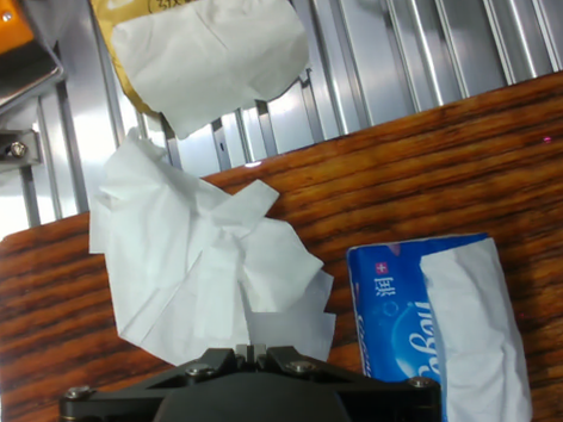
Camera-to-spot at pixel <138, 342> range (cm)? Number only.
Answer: 41.1
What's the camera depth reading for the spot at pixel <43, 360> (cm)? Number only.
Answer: 41.2
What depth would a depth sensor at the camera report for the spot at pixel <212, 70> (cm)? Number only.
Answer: 39.2
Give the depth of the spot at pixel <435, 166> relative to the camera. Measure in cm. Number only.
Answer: 43.5
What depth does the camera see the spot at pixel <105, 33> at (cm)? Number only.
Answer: 38.6
